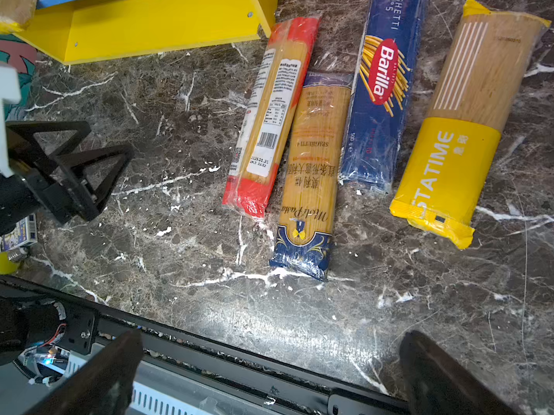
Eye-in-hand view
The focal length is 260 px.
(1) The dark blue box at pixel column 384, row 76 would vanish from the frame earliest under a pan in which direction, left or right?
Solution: left
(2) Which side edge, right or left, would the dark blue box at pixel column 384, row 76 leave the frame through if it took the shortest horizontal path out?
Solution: right
